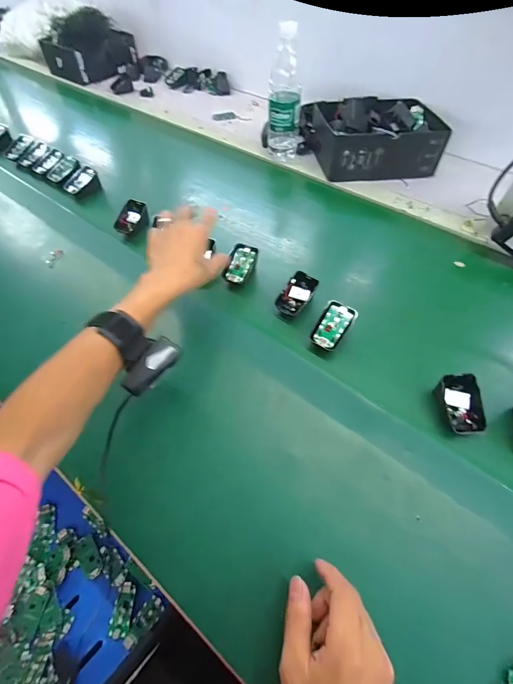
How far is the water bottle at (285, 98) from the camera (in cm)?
66.1
